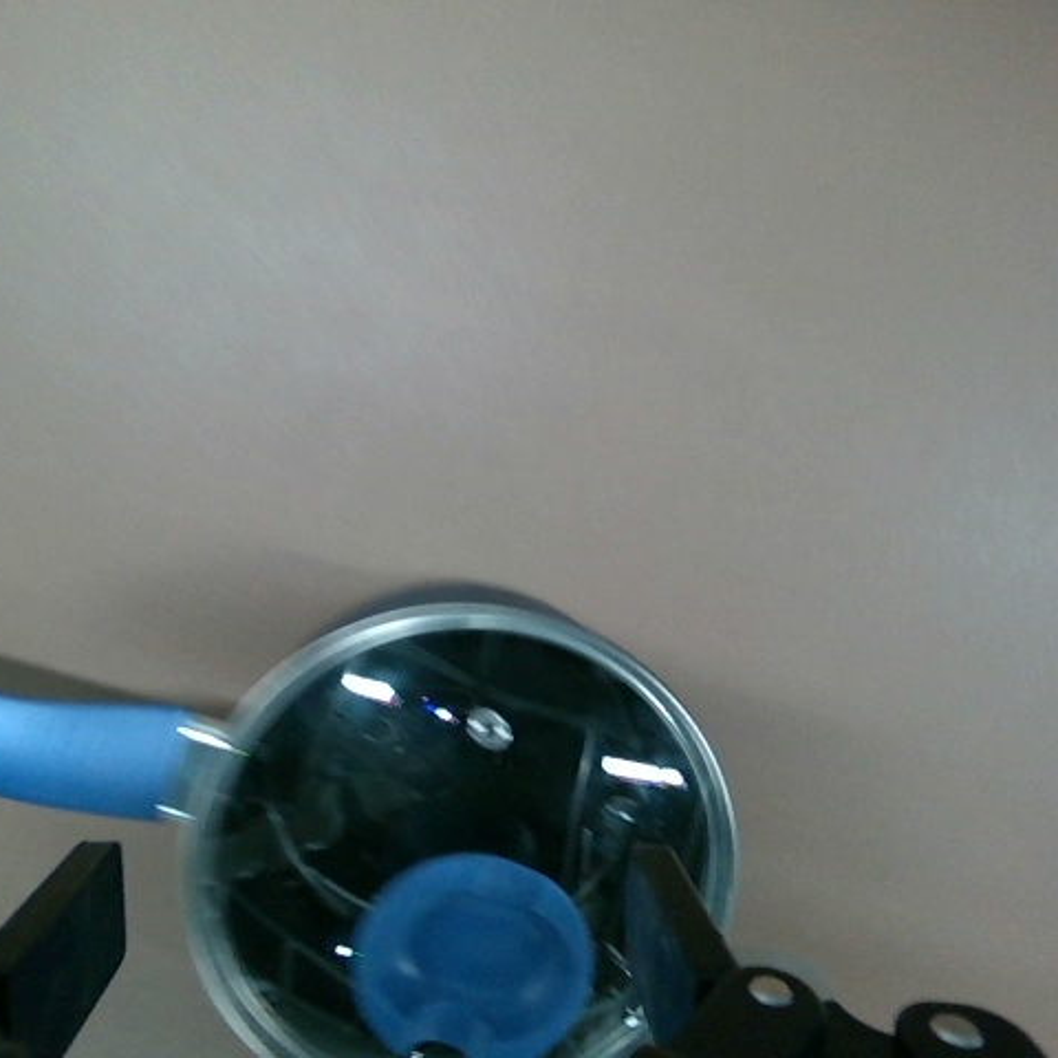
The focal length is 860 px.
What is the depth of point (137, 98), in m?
0.309
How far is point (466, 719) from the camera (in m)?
0.274
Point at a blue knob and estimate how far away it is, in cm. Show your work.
Position in the image: (472, 957)
Edge pixels: (353, 955), (594, 955)
Size in pixels = 594 - 353 = 241 px
Real size ~ 6.2 cm
Distance = focal length * real size / size in pixels = 860 * 6.2 / 241 = 22.1 cm
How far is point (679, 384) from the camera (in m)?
0.335
